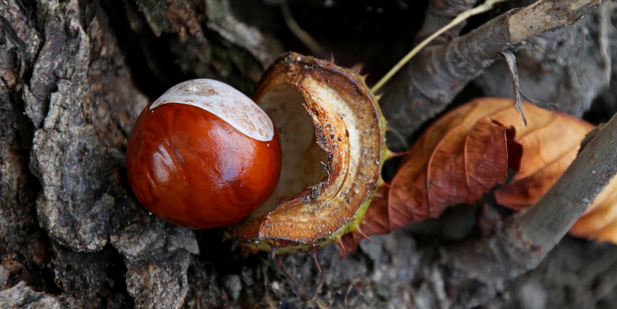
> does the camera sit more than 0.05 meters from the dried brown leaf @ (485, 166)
yes
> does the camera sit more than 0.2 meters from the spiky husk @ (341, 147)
no
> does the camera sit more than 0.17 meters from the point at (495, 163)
no
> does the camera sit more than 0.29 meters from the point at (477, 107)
no
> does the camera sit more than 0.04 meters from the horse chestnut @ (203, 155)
yes
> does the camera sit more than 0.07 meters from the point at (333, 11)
yes
